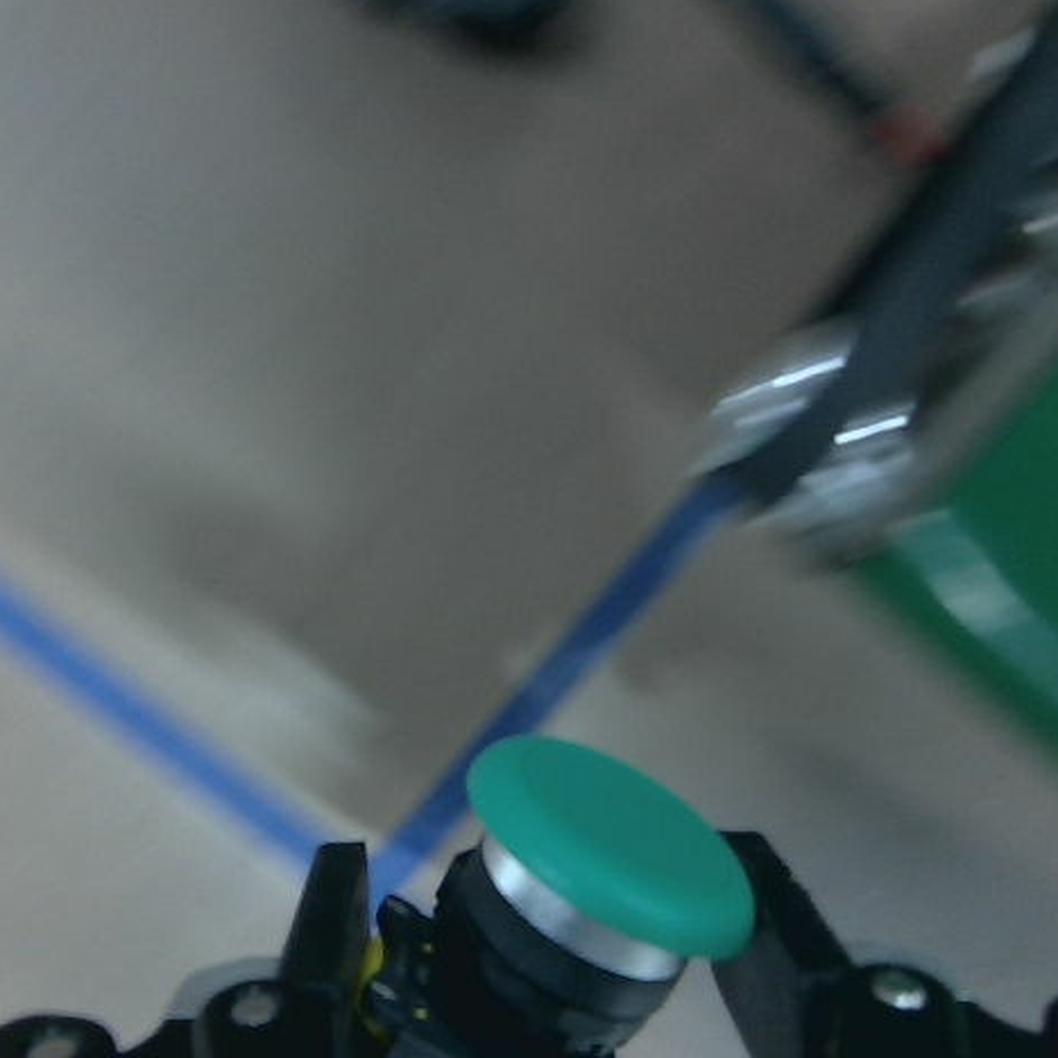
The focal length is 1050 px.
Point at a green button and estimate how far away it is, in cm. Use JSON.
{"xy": [592, 825], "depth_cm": 13.4}
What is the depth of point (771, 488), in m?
0.15
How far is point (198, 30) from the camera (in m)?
0.21
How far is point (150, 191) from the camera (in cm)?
21.2
